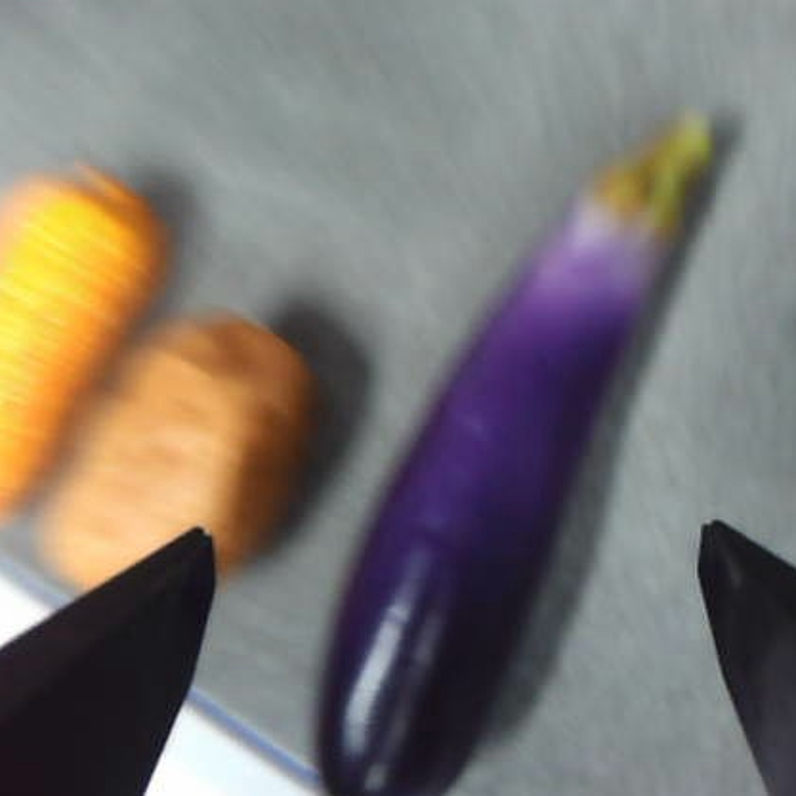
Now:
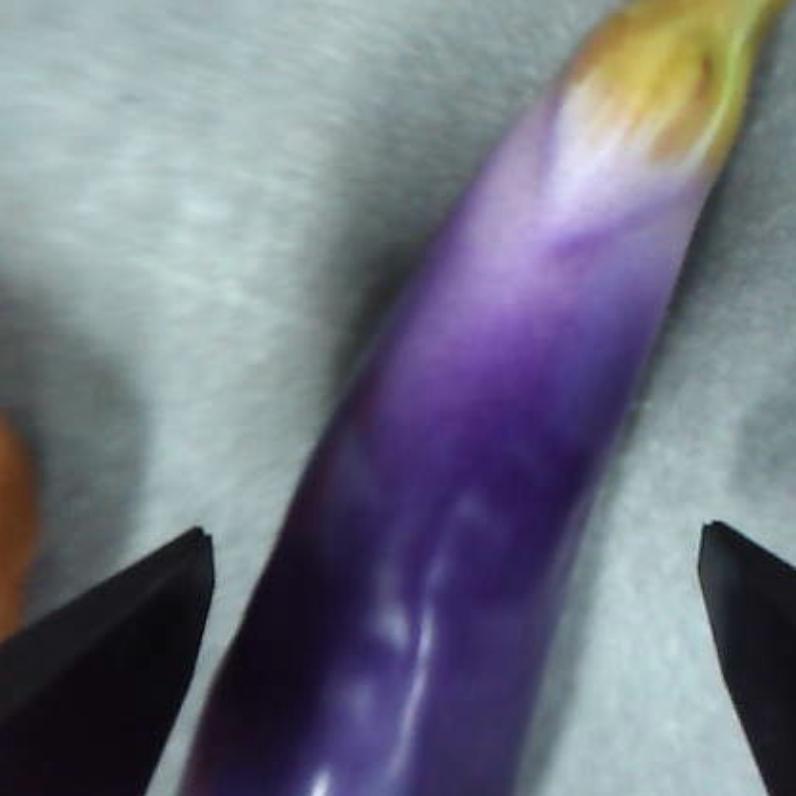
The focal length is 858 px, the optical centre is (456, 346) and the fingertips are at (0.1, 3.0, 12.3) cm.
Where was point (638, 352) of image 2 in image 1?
[623, 332]
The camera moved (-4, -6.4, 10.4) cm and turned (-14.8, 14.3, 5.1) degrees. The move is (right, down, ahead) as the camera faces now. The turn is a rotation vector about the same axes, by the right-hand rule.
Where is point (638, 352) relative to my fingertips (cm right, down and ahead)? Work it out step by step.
Same point in image 1: (623, 332)
Lens distortion: small
Corrected for the turn = (623, 332) rotated by (14.8, -14.3, -5.1) degrees = (396, 100)
Shift in y = 100 − 352 = -252 px
Pixels from centre = 100 − 346 = -246 px
Depth = (focal length × move down − pixels from centre × move ahead) / shift = (858 × (-6.4) − (-246) × 10.4) / (-252) = (-5491.2 − (-2558.4)) / (-252) = -2932.8 / (-252) = 11.6 cm
Right of the camera = (x − centre x) × depth / focal length = (638 − 456) × 11.6 / 858 = 2.5 cm
Down from the camera = (y − centre y) × depth / focal length = (352 − 346) × 11.6 / 858 = 0.1 cm
From the fingertips = (right, down, depth) − fingertips = (2.5, 0.1, 11.6) − (0.1, 3.0, 12.3) = (2.4, -2.9, -0.7) cm
If I closed now, would that point be between the fingertips? no
